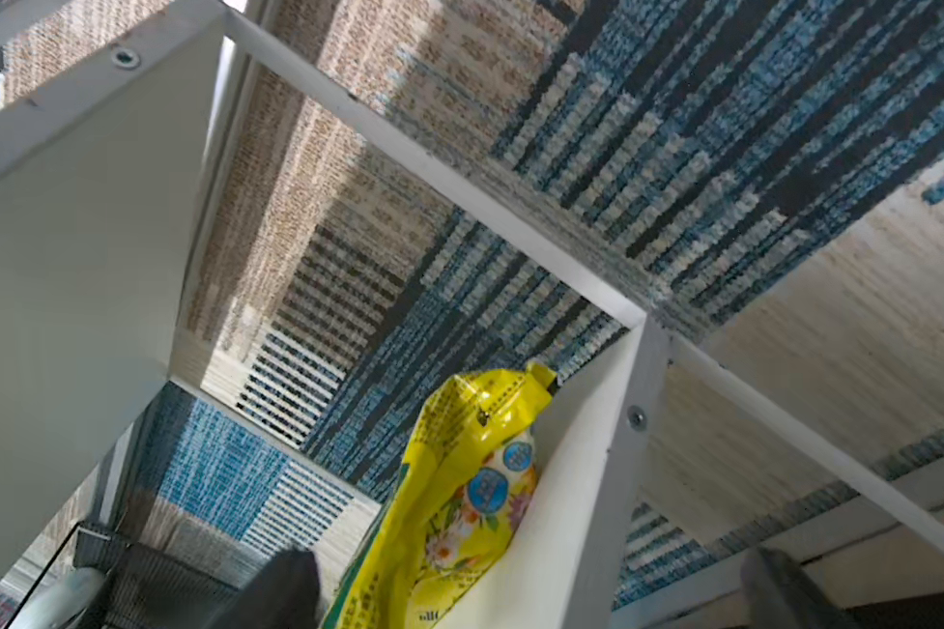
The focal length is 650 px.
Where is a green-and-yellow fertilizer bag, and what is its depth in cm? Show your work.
Position in the image: (446, 526)
Edges: (383, 509), (494, 560)
Apparent size = √((494 - 383)² + (560 - 509)²) = 122 px
Physical size ≈ 4.0 cm
Distance = focal length · physical size / apparent size = 650 · 4.0 / 122 = 21.3 cm
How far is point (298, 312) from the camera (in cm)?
43.9
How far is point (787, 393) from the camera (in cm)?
34.4
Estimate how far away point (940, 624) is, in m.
0.250
